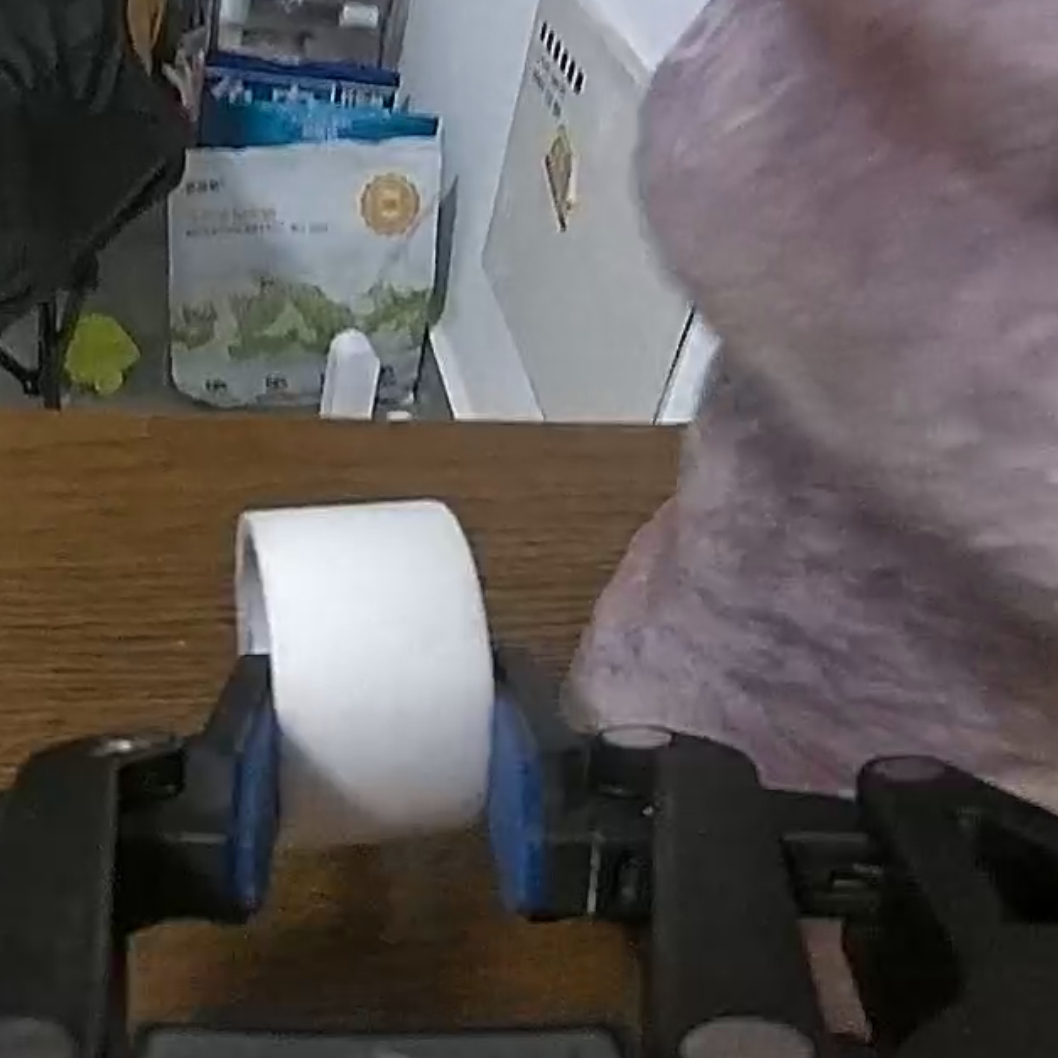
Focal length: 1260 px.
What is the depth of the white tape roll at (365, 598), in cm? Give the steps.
Physical span ≈ 3.8 cm
Edges: (354, 506), (380, 839)
Span in the image = sqrt((380 - 354)^2 + (839 - 506)^2) = 334 px
Depth = focal length * physical span / span in the image = 1260 * 3.8 / 334 = 14.3 cm
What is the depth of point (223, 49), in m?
1.632
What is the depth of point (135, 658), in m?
0.211
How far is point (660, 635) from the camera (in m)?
0.172
